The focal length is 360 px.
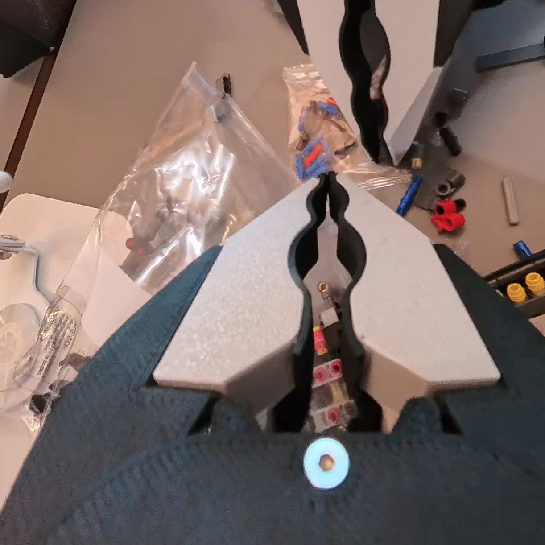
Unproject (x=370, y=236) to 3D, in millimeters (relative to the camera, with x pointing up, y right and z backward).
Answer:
(11, 27, -95)

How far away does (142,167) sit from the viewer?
275mm

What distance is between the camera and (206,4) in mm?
269

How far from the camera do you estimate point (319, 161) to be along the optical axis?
0.209 m

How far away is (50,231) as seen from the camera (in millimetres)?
323

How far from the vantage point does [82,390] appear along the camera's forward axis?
0.072m

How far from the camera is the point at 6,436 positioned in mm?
318

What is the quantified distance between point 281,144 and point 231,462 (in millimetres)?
202

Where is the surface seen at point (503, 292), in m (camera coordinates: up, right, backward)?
(-0.008, 0.096, -0.139)

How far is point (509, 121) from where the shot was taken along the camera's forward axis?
0.519 ft

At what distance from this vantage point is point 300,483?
0.053m

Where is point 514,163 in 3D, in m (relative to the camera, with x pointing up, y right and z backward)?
(0.055, 0.122, -0.157)

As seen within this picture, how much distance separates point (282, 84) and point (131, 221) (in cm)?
14.2

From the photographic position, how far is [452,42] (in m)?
0.108
